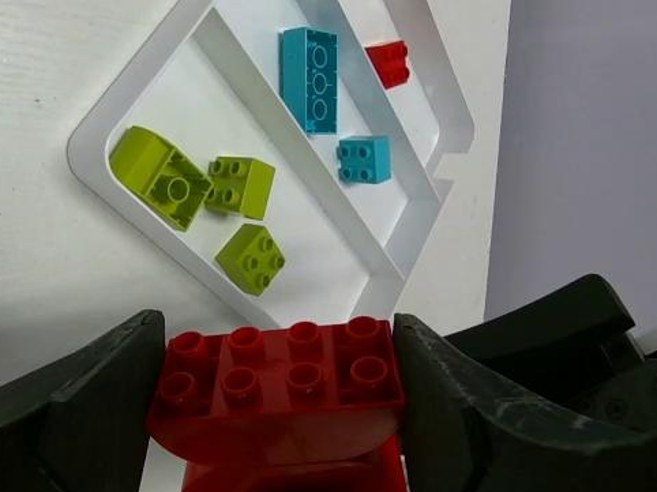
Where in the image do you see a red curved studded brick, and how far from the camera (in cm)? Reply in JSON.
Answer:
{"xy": [281, 404], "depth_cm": 12.1}

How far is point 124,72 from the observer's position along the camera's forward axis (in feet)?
0.852

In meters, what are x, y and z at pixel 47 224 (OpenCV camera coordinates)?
(-0.132, -0.010, 0.244)

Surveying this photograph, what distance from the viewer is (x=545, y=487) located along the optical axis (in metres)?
0.064

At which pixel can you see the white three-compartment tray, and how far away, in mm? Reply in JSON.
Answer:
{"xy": [90, 158], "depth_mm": 236}

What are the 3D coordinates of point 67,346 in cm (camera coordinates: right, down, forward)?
(-13.1, 5.1, 25.9)

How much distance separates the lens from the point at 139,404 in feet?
0.381

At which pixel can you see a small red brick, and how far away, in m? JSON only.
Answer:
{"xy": [387, 63], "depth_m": 0.400}

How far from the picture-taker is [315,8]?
0.345 m

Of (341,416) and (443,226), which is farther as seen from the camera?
(443,226)

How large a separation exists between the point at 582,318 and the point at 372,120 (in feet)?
0.896

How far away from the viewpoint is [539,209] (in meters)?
0.667

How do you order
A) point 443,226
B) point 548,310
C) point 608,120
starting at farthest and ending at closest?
point 608,120 → point 443,226 → point 548,310

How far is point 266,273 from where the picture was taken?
1.090ft

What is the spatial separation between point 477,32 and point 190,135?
0.373 meters

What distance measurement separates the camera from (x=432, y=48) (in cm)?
43.6

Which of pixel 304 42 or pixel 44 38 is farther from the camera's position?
pixel 304 42

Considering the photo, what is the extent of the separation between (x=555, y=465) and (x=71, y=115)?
25.2cm

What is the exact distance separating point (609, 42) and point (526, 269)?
269mm

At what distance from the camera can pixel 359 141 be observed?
38.9 centimetres
